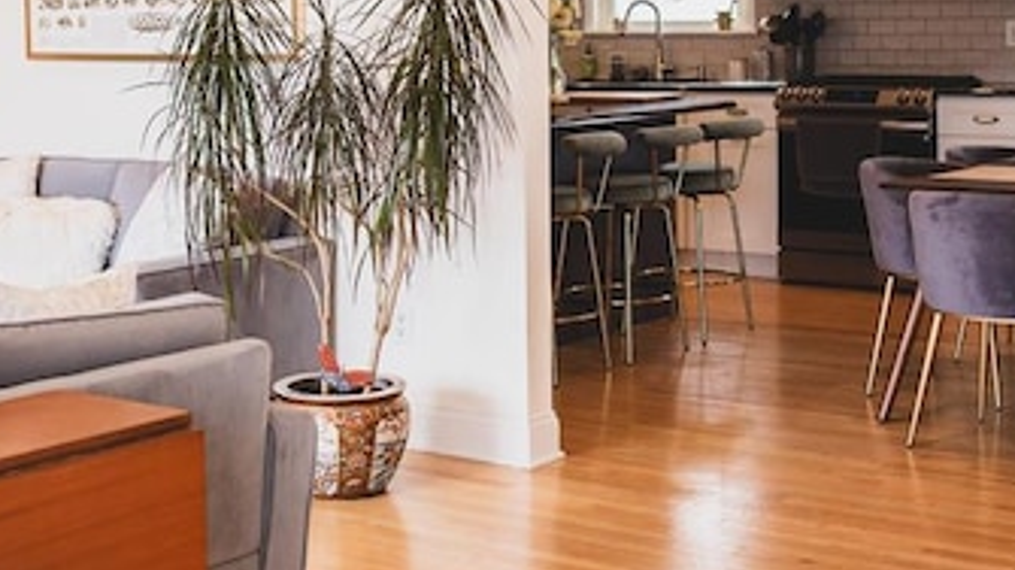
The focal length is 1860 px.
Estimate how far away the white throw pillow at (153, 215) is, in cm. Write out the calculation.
Edges: (163, 172), (162, 261)
Physical size ≈ 27.1 cm
Apparent size = √((163 - 162)² + (261 - 172)²) = 89 px
Distance from the camera = focal length × physical size / apparent size = 1860 × 27.1 / 89 = 566.4 cm
